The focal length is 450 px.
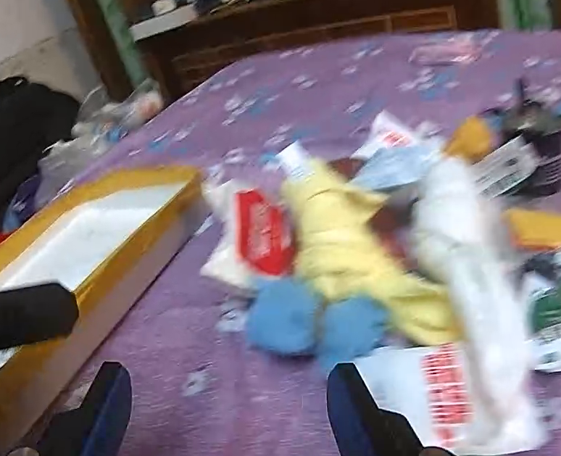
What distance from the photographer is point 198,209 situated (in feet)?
1.263

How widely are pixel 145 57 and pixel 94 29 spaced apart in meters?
0.283

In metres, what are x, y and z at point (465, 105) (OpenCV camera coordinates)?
(0.203, -0.134, 0.445)

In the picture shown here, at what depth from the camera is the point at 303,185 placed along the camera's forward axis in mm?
261

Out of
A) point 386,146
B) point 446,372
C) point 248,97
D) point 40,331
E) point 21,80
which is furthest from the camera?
point 21,80

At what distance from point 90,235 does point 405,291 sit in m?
0.323

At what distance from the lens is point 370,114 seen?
1.625 feet

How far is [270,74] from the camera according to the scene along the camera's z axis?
75.3 cm

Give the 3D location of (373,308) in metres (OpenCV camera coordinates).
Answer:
(0.046, 0.038, 0.212)

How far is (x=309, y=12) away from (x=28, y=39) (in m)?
1.147

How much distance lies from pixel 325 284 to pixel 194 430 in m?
0.101

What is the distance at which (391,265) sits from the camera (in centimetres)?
22.6

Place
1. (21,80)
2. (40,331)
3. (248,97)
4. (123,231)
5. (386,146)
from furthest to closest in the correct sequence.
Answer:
1. (21,80)
2. (248,97)
3. (123,231)
4. (386,146)
5. (40,331)

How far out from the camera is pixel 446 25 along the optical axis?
1.152 metres

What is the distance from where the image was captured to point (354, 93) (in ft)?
1.862

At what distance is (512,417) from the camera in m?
0.143

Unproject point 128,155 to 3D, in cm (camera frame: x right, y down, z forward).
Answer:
(-20.3, -10.0, 57.4)

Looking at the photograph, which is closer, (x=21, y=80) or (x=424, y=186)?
(x=424, y=186)

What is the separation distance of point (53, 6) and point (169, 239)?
1825 mm

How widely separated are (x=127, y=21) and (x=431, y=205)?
5.147 ft

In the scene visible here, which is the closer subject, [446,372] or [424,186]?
[446,372]

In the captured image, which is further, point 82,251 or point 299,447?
point 82,251

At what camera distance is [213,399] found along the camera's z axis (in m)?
0.224
